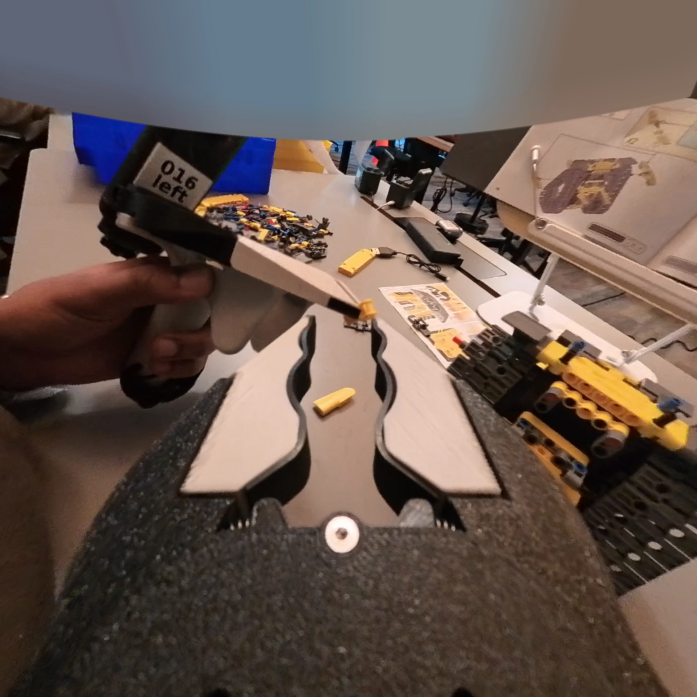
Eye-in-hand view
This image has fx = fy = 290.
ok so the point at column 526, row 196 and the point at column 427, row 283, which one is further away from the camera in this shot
point at column 427, row 283
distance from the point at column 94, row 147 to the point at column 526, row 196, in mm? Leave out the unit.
585
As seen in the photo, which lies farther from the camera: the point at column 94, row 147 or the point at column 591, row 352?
point at column 94, row 147
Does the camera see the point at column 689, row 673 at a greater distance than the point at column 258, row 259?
yes
